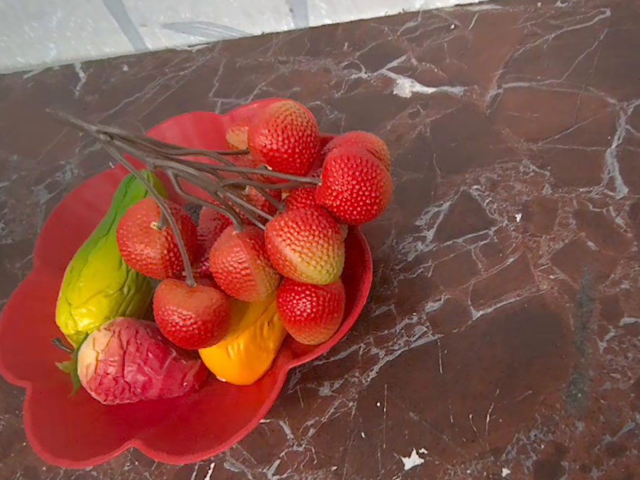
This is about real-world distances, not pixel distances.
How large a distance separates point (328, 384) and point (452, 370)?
7.9cm

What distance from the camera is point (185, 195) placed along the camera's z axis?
0.944 ft

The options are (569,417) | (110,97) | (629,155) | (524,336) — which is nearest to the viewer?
(569,417)

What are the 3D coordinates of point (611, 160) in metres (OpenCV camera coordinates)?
(0.205, -0.054, 0.304)

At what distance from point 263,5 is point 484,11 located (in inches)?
9.50

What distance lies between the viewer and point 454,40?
43.2cm

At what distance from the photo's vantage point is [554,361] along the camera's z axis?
24.8 centimetres

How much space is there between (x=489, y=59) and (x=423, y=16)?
9.6cm

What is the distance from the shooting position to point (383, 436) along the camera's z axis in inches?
10.46

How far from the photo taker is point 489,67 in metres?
0.397

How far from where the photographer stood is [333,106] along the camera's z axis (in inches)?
17.35

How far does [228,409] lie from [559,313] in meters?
0.203

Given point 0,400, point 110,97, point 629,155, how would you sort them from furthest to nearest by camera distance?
1. point 110,97
2. point 0,400
3. point 629,155

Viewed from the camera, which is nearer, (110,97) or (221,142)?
(221,142)

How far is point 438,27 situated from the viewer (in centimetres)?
44.8

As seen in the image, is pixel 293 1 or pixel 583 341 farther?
pixel 293 1

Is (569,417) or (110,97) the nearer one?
(569,417)

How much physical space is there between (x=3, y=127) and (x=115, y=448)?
1.487 ft

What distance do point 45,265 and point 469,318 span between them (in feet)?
0.963

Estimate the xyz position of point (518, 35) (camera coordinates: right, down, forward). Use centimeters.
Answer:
(17.6, -16.9, 40.5)

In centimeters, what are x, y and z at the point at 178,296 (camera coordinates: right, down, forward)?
(-6.8, 2.8, 26.2)

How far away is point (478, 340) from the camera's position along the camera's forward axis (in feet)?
0.895

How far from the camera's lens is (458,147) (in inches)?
14.24
